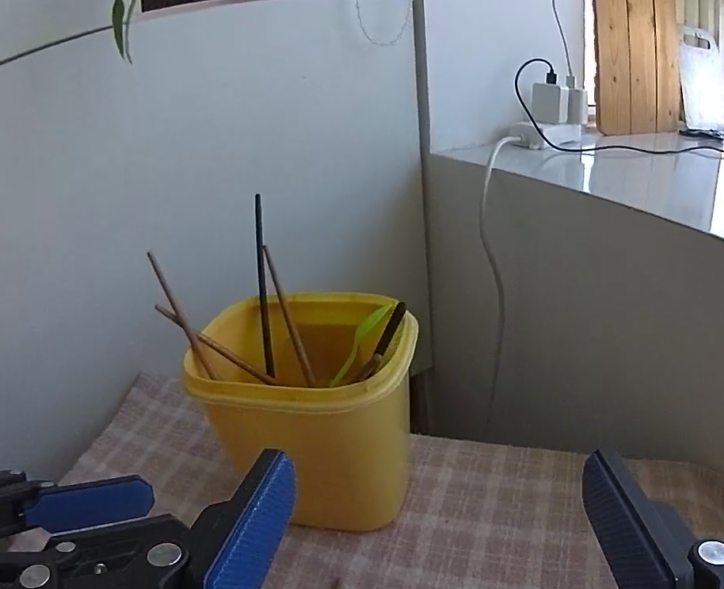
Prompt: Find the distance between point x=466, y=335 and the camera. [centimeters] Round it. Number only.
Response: 61

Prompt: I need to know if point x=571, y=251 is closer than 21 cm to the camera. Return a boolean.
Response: False

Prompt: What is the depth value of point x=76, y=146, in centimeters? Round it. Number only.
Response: 39

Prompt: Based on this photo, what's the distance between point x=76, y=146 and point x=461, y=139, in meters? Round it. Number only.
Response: 0.44

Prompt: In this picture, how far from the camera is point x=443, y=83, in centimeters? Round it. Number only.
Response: 54

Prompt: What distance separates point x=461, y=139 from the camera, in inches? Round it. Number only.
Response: 23

